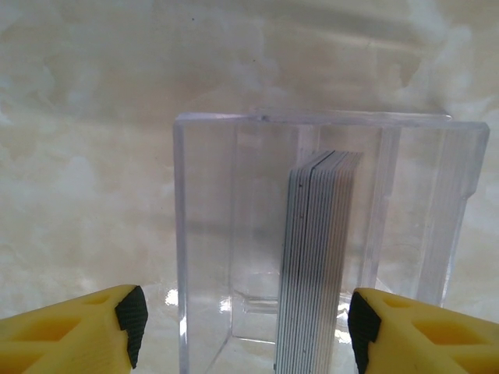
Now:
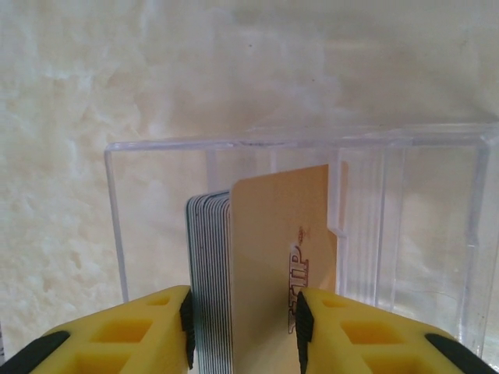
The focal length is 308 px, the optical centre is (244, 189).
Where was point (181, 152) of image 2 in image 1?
[111, 125]
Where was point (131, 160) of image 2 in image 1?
[41, 134]
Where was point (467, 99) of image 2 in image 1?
[369, 87]
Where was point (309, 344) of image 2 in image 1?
on the gripper
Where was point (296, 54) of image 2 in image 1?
[239, 34]
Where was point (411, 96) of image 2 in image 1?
[332, 81]
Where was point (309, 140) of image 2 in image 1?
[250, 115]
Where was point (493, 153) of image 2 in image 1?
[384, 128]
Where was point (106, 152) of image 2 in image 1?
[0, 124]
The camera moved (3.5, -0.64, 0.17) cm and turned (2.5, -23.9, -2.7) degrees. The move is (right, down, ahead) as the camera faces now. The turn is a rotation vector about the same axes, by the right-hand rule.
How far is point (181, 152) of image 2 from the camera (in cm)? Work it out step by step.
Same point in image 1: (111, 125)
Lens distortion: small
Without the rotation = (111, 125) rotated by (-2.5, 23.9, 2.7) degrees = (250, 141)
Shift in x = 250 − 181 = 69 px
Pixels from centre = 250 − 244 = 6 px
Depth = (focal length × move right − pixels from centre × move ahead) ÷ shift = (308 × 3.5 − 6 × 0.17) ÷ 69 = (1078 − 1.02) ÷ 69 = 1076.98 ÷ 69 = 15.6 cm
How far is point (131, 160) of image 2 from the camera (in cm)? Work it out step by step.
Same point in image 1: (41, 134)
Lens distortion: small
Without the rotation = (41, 134) rotated by (-2.5, 23.9, 2.7) degrees = (195, 150)
Shift in x = 195 − 131 = 64 px
Pixels from centre = 195 − 244 = -49 px
Depth = (focal length × move right − pixels from centre × move ahead) ÷ shift = (308 × 3.5 − (-49) × 0.17) ÷ 64 = (1078 − (-8.33)) ÷ 64 = 1086.33 ÷ 64 = 17.0 cm
